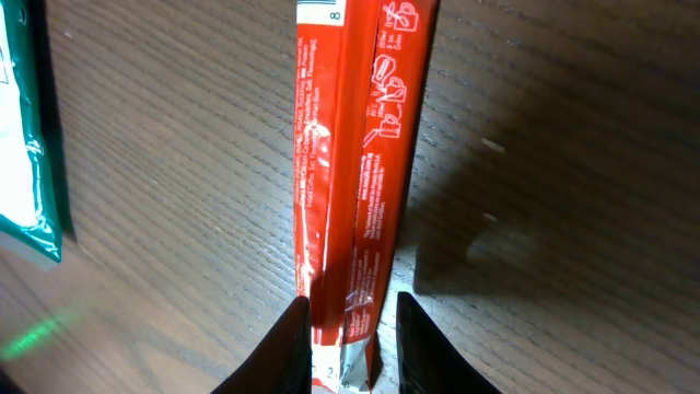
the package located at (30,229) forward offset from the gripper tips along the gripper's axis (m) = 0.06
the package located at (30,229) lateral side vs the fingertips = left
